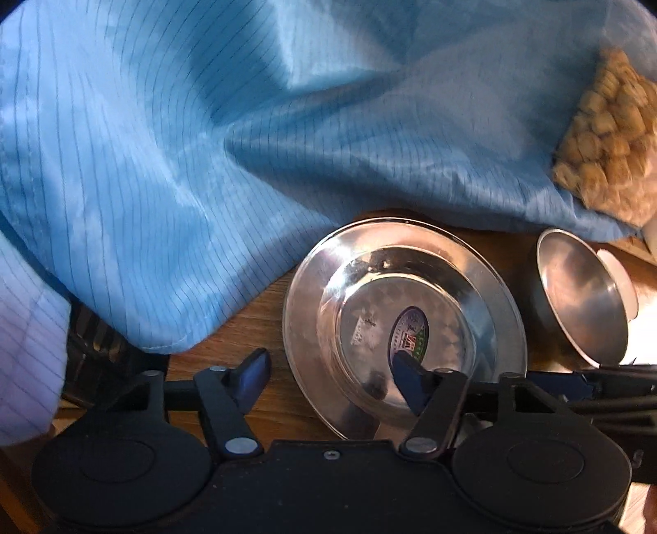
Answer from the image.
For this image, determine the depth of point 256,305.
approx. 18.5 centimeters
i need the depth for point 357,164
approx. 17.8 centimeters
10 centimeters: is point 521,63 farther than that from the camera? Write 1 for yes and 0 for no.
1
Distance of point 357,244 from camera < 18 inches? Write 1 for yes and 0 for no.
1
